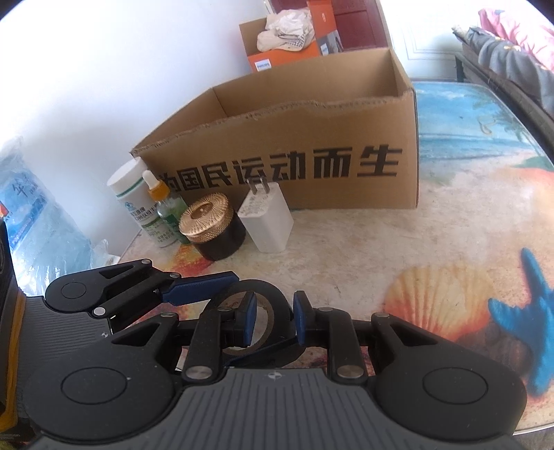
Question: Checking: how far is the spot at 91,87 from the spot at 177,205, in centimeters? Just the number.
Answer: 76.5

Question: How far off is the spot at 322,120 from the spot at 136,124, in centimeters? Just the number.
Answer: 88.2

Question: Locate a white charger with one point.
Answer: 267,222

